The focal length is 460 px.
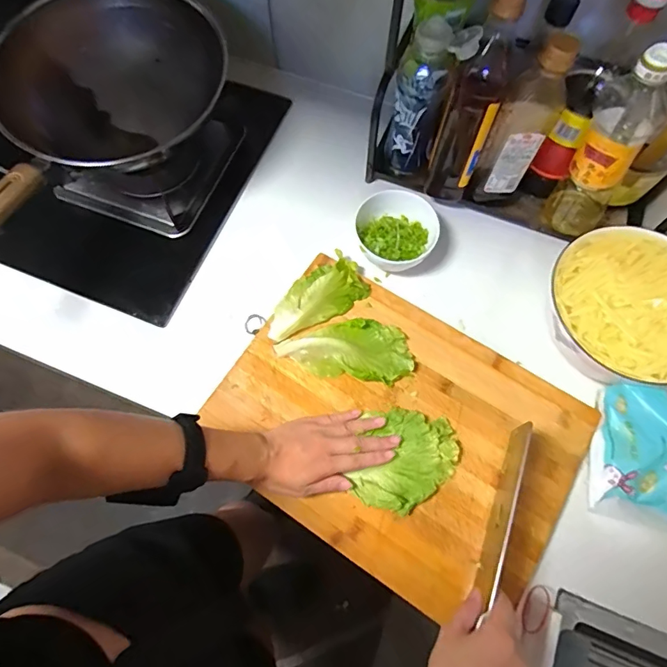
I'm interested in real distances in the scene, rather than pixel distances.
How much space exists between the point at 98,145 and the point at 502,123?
55.0 centimetres

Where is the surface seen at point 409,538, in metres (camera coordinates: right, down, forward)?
(0.085, 0.231, 0.528)

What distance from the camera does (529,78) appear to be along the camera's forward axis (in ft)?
1.702

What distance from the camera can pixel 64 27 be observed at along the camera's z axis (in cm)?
65.0

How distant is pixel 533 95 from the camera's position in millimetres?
532

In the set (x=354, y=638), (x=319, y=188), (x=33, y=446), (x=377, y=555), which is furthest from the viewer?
(x=354, y=638)

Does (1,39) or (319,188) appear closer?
(1,39)

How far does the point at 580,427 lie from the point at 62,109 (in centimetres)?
80.7

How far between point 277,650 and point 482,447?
2.917ft

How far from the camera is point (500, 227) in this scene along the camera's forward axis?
0.682m

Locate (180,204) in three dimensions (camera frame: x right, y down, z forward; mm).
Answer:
(-227, -191, 682)

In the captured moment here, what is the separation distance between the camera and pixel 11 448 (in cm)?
29.3

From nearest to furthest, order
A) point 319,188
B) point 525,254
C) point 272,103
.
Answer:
1. point 525,254
2. point 272,103
3. point 319,188

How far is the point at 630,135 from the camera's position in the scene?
528 millimetres

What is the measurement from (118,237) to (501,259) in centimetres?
56.5

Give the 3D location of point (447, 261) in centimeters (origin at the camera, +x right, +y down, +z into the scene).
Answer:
(16.5, -10.4, 67.4)

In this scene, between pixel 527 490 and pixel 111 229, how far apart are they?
0.669 m

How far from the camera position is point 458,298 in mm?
660

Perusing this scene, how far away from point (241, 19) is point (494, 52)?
0.486 m

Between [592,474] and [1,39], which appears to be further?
[1,39]

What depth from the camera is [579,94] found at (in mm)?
556

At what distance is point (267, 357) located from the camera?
23.73 inches

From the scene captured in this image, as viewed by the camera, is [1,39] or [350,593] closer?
[1,39]
